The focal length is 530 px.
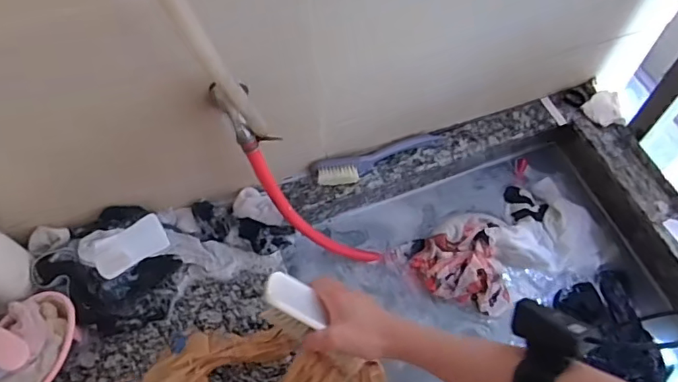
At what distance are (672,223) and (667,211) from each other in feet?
0.067

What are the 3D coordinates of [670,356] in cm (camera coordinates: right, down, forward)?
(51.9, 25.9, 82.7)

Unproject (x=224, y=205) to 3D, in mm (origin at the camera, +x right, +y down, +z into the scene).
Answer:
(-179, 23, 824)

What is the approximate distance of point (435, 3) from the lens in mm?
801

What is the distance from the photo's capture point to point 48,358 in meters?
0.646

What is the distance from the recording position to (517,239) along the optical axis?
0.864m

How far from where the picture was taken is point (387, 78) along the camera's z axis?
844 mm

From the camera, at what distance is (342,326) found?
562 mm

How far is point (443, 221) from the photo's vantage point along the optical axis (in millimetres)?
953

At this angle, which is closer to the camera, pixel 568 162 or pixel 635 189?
pixel 635 189

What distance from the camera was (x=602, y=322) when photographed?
837 millimetres

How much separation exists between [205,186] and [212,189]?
0.014 m

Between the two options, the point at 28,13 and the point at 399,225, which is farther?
the point at 399,225

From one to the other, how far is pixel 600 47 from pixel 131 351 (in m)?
0.856

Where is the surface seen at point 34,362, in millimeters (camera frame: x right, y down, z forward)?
(-364, 205, 632)

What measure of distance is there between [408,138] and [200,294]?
41.1cm

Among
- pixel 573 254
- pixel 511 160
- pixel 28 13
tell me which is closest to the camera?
pixel 28 13

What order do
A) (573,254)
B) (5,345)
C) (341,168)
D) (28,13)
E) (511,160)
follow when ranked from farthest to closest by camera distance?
(511,160), (573,254), (341,168), (5,345), (28,13)

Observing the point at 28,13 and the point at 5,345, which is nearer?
the point at 28,13

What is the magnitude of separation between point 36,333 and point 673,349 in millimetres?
908

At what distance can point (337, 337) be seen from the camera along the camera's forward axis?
0.559 meters

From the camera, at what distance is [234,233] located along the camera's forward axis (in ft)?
2.589

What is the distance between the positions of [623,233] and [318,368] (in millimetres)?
605
